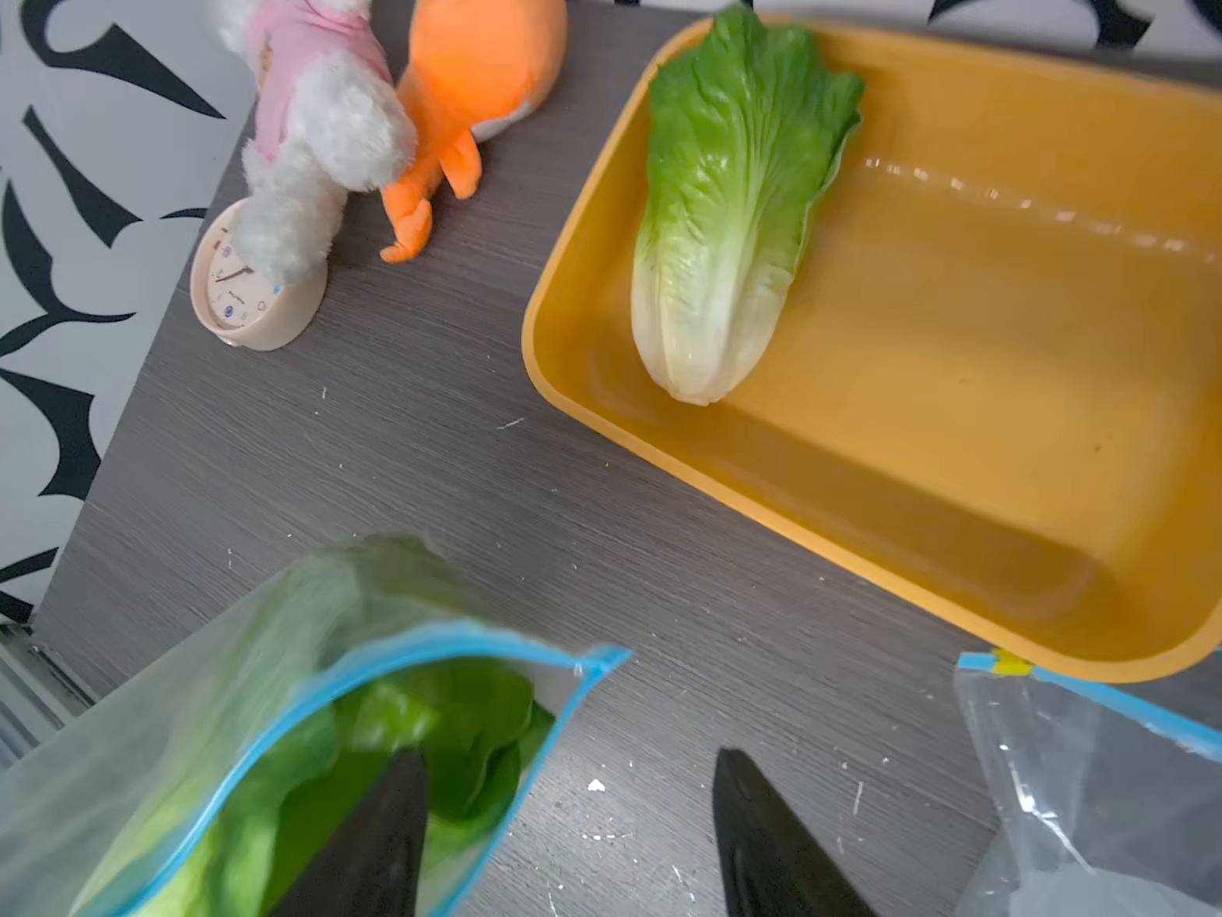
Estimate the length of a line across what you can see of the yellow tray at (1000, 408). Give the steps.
Physical size ≈ 26.2 cm
Edges: (913, 602), (983, 44)
Size in pixels = sqrt((983 - 913)^2 + (602 - 44)^2) = 562 px
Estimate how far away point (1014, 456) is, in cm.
28.8
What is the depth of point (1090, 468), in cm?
27.6
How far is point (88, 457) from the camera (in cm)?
59.4
